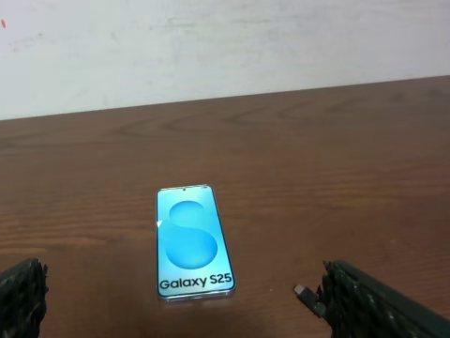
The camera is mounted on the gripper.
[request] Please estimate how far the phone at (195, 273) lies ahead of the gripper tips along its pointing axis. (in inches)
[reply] 5.3 inches
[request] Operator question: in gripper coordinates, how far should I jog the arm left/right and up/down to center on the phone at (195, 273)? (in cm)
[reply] right: 1.2 centimetres, then down: 13.3 centimetres
